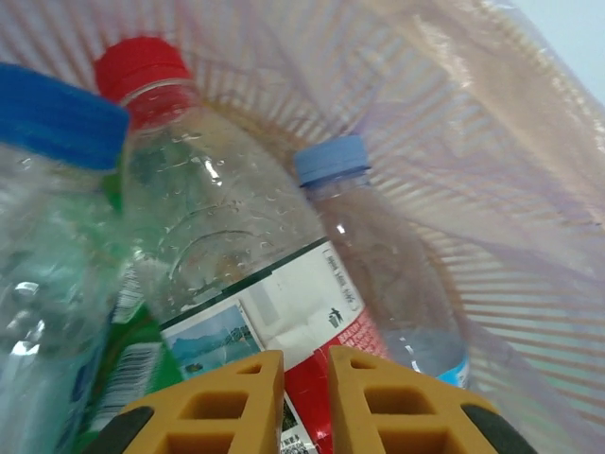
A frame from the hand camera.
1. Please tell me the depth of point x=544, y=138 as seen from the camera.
11.3 cm.
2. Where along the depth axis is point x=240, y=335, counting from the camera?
9.2 cm.
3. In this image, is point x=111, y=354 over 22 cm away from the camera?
No.
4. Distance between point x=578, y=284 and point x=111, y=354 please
17.5 cm.
